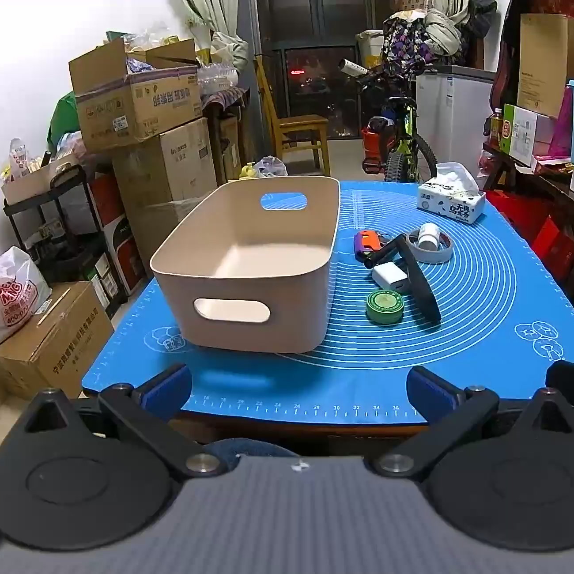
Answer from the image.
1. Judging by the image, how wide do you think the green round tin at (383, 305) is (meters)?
0.048
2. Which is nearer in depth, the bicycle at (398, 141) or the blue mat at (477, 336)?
blue mat
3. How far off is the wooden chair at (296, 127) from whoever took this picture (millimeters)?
2015
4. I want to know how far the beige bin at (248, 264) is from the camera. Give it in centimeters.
53.2
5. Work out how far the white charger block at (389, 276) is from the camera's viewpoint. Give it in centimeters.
43.9
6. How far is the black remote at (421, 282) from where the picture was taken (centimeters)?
39.8
